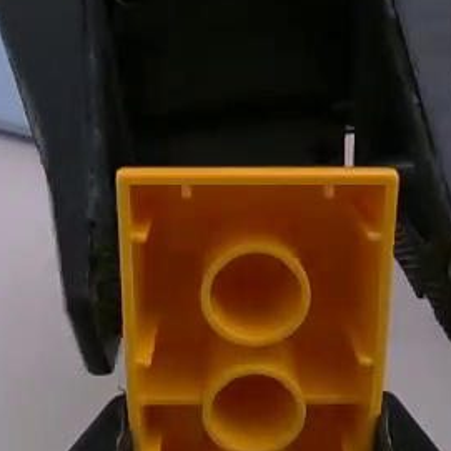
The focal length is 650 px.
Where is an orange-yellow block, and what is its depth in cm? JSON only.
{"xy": [257, 270], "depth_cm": 8.1}
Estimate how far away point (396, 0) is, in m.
0.11
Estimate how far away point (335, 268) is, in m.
0.08
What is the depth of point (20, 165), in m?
0.46
